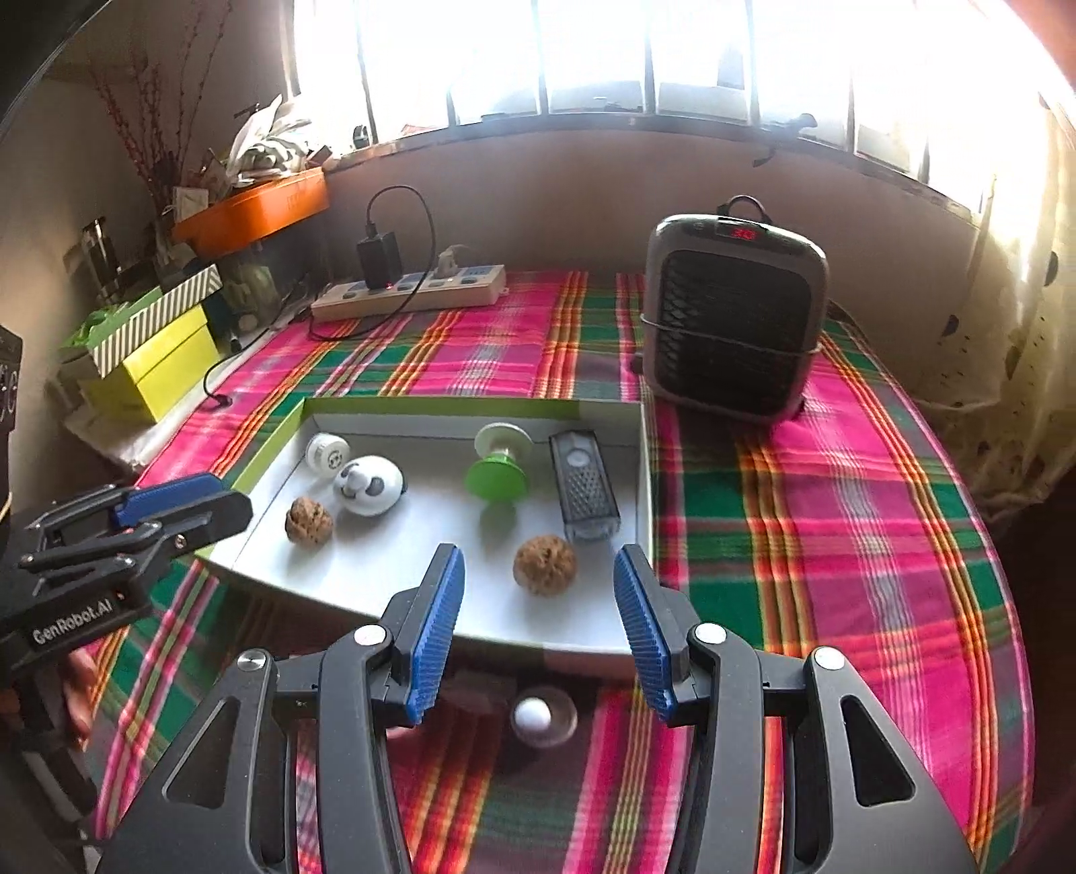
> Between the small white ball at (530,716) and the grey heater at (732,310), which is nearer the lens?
the small white ball
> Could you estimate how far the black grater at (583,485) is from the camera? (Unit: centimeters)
20.3 cm
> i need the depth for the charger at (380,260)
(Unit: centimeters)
43.7 cm
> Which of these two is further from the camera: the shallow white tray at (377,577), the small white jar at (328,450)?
the small white jar
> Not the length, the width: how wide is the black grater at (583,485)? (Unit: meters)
0.025 m
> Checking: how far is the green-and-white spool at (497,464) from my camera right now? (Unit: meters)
0.208 m
